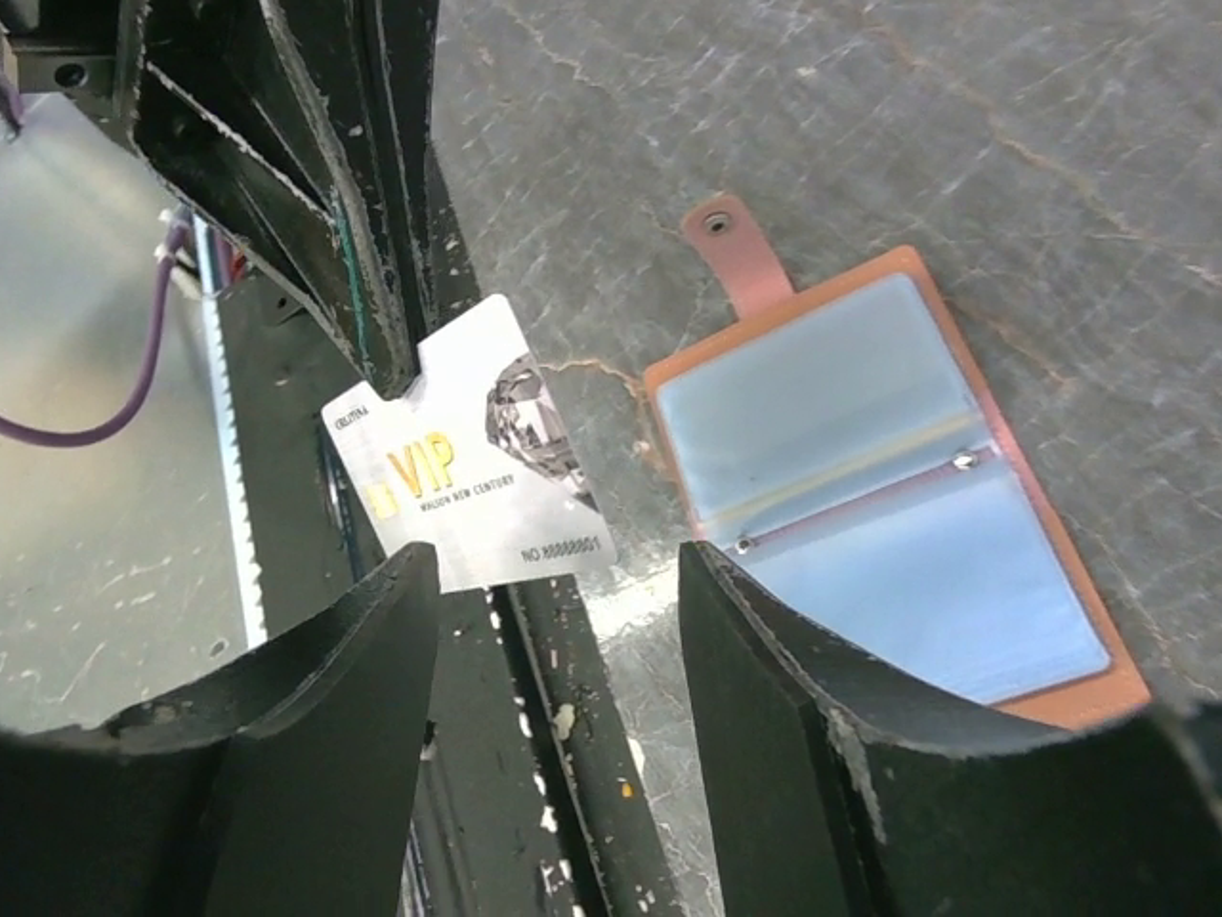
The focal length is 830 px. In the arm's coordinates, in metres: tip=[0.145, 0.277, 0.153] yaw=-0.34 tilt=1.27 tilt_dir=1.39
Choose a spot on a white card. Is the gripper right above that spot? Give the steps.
White card: pixel (476, 459)
Going straight down, the gripper lands at: (573, 563)
Gap right in the picture ≈ -0.020 m
Gap up in the picture ≈ 0.023 m
Picture right, in the arm's axes = (cos(yaw), sin(yaw)) = (cos(-0.34), sin(-0.34)) = (0.943, -0.333)
Picture up, in the arm's axes = (-sin(yaw), cos(yaw)) = (0.333, 0.943)
Move = gap right × picture right + gap up × picture up = -0.020 × (0.943, -0.333) + 0.023 × (0.333, 0.943) = (-0.011, 0.028) m
Goal = tip + move = (0.145, 0.277) + (-0.011, 0.028) = (0.134, 0.305) m
Length of the move = √((-0.011)² + 0.028²) = 0.030 m
Lined up (within 0.02 m)? 0.030 ≥ 0.02, so no
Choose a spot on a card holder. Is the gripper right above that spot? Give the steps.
Card holder: pixel (888, 516)
Going straight down, the gripper lands at: (573, 563)
Gap right in the picture ≈ 0.046 m
Gap up in the picture ≈ 0.036 m
Picture right, in the arm's axes = (cos(yaw), sin(yaw)) = (cos(-0.34), sin(-0.34)) = (0.943, -0.333)
Picture up, in the arm's axes = (-sin(yaw), cos(yaw)) = (0.333, 0.943)
Move = gap right × picture right + gap up × picture up = 0.046 × (0.943, -0.333) + 0.036 × (0.333, 0.943) = (0.055, 0.019) m
Goal = tip + move = (0.145, 0.277) + (0.055, 0.019) = (0.200, 0.296) m
Length of the move = √(0.055² + 0.019²) = 0.058 m
Lined up (within 0.02 m)? 0.058 ≥ 0.02, so no
